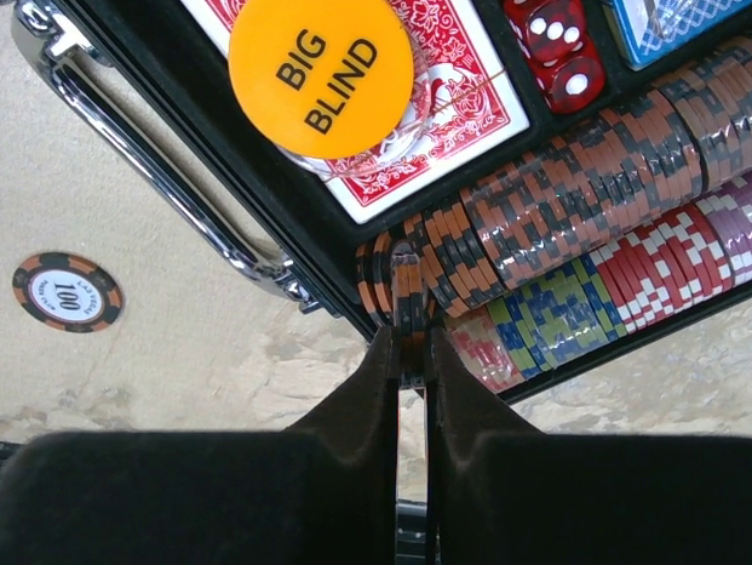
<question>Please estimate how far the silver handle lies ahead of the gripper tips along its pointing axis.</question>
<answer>About 51 mm.</answer>
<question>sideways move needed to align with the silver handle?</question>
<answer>Something like 93 mm left.</answer>
